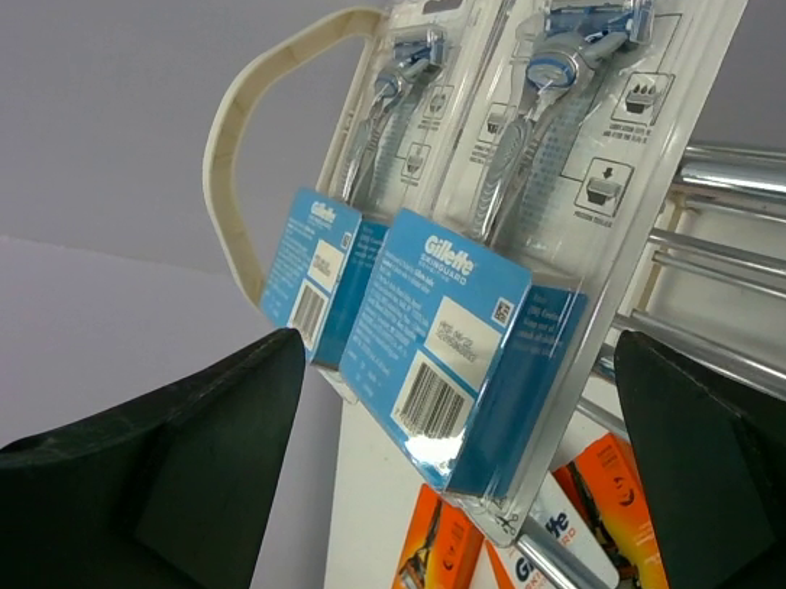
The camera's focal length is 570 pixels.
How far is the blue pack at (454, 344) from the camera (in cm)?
18.1
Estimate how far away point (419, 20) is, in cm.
28.3
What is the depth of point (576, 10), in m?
0.195
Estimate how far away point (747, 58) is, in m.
0.344
